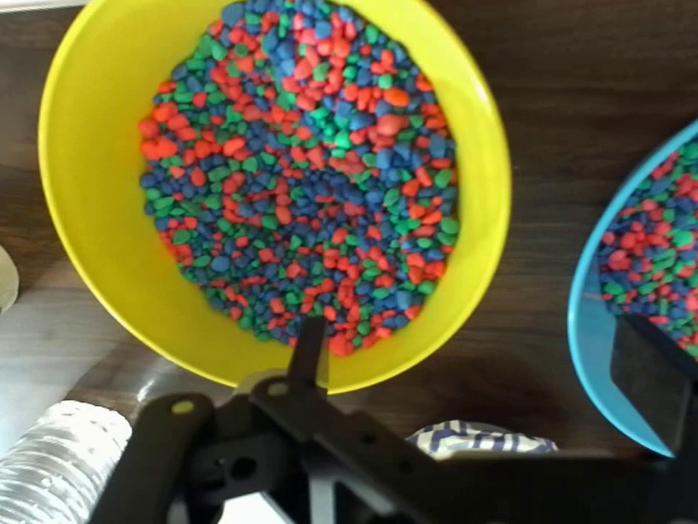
At which pixel can you see a yellow bowl, and how far away, in metres?
column 89, row 212, 0.221 metres
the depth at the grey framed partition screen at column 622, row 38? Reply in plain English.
I don't see any grey framed partition screen in this image.
What distance separates point column 223, row 246 from the camera? Reply in plain English.
It's roughly 0.253 metres from the lens.
